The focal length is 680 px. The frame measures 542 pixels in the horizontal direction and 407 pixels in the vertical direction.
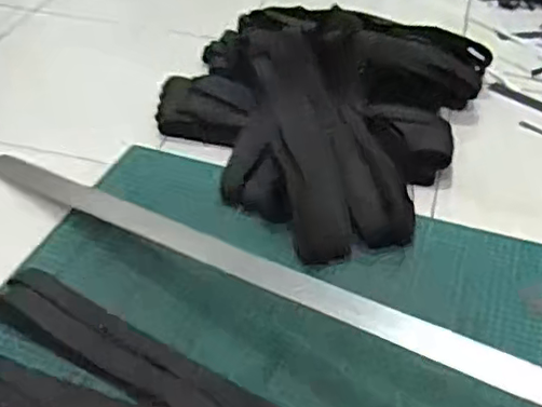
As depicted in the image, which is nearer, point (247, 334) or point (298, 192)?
point (247, 334)

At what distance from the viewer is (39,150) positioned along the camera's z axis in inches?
38.33

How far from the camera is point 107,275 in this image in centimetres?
77.1

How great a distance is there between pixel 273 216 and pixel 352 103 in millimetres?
216

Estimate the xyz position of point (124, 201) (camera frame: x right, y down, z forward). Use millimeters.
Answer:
(-190, -2, 891)

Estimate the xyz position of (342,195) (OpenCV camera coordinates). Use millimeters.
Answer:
(91, -10, 860)

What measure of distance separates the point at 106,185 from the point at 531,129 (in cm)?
63.4

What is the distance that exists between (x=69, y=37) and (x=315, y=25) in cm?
48.6

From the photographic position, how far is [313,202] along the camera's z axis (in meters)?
0.859

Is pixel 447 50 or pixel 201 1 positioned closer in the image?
pixel 447 50

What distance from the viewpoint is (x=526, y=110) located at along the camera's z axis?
1.067 m

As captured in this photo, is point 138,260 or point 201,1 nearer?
point 138,260

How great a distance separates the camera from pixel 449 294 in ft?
2.580

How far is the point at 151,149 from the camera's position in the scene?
97.6cm

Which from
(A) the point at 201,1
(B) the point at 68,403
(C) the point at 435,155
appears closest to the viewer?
(B) the point at 68,403

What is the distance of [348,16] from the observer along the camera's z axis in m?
0.999

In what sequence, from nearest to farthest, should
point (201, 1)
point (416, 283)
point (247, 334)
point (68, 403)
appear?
point (68, 403), point (247, 334), point (416, 283), point (201, 1)

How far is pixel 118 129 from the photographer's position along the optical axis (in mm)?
1011

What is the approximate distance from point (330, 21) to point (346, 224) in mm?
341

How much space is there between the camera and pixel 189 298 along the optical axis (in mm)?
741

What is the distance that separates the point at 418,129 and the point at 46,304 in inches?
21.61

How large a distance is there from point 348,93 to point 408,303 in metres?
0.331

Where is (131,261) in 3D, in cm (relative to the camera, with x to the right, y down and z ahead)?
(-16.1, 6.7, 78.4)
